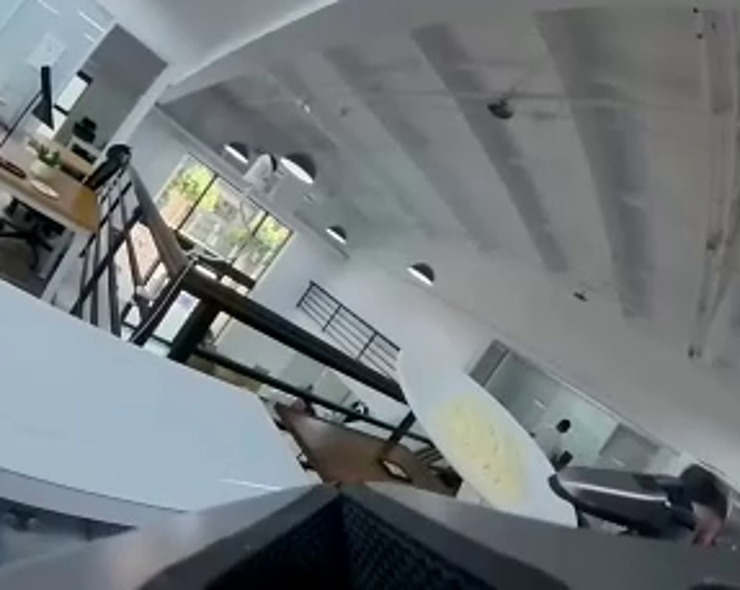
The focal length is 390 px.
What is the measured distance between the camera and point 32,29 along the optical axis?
276.5 centimetres

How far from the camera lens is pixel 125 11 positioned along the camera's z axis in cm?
331.2

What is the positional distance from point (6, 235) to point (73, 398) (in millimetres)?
2866

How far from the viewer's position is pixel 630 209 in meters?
3.37

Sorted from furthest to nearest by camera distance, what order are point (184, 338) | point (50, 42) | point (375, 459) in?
point (50, 42)
point (375, 459)
point (184, 338)

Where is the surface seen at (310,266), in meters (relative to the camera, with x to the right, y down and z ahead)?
(-0.943, -0.453, 6.154)

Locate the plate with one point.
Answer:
(491, 441)

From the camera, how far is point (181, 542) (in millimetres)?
70

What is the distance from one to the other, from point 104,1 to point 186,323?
4540mm

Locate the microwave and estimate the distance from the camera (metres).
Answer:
(55,392), 0.262 metres

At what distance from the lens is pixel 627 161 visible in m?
2.88

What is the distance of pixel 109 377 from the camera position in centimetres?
34.3

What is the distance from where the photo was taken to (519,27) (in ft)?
7.87

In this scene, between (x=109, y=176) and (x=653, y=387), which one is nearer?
(x=109, y=176)

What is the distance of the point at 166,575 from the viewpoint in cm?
5.8

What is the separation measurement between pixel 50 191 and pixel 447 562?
218.0cm

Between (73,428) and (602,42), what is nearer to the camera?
(73,428)

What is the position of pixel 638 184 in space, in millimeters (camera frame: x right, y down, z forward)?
(2346, -945, 3027)

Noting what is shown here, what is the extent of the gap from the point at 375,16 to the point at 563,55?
6.207 ft
